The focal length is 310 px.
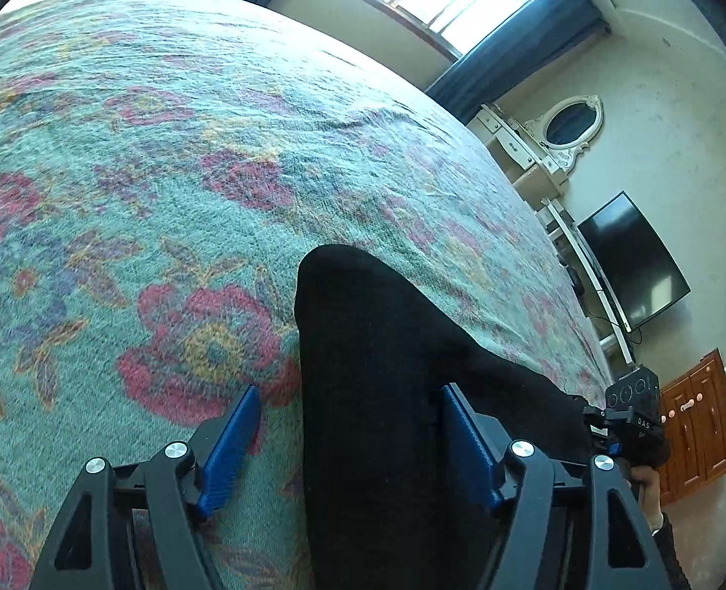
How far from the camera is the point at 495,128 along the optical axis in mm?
2291

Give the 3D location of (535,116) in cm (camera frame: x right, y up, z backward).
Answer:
(175.2, 180.9, -234.0)

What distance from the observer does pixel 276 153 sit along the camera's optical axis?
0.21 meters

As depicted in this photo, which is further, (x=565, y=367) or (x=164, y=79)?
(x=565, y=367)

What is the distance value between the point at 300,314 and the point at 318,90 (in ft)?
1.30

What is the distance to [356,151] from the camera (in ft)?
1.04

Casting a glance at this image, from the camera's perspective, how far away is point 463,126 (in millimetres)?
1335

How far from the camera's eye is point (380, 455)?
9.4 cm

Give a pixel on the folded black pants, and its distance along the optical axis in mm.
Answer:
[378, 375], 112 mm

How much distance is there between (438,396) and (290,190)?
0.518 feet

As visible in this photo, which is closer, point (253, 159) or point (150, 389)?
point (150, 389)

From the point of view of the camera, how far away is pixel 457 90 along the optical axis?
2367 mm

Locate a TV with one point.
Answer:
(633, 260)

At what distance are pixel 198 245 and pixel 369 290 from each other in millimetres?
82

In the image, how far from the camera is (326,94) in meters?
0.38

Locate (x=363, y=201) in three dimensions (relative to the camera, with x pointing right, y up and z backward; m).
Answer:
(0.001, 0.080, -0.256)

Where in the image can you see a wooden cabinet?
[698,425]

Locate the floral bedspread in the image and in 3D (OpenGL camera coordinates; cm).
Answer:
(149,185), at (-11.1, 5.9, -12.5)

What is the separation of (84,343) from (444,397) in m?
0.14

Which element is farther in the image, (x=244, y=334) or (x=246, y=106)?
(x=246, y=106)

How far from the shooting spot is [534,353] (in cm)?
33.3
